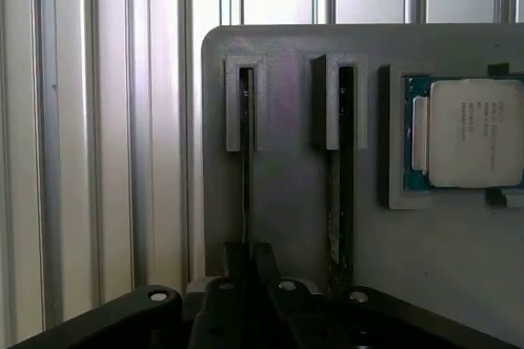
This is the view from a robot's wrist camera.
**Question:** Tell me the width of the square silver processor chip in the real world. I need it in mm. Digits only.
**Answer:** 37

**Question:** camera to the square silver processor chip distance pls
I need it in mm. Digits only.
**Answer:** 156

